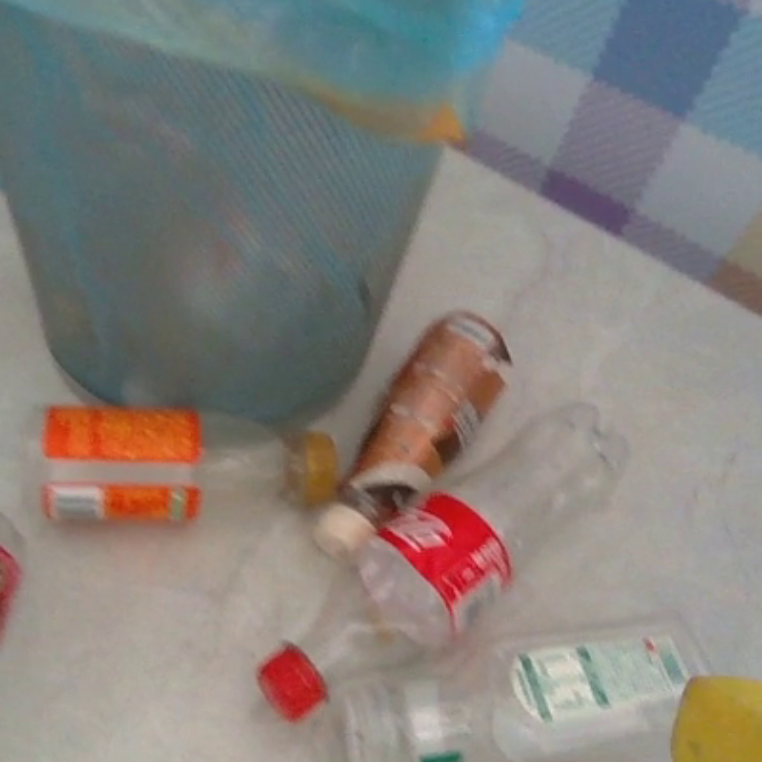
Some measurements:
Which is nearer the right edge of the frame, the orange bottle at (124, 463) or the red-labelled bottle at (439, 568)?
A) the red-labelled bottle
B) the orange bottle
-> A
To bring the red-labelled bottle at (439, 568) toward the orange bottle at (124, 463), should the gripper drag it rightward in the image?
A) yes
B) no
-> B
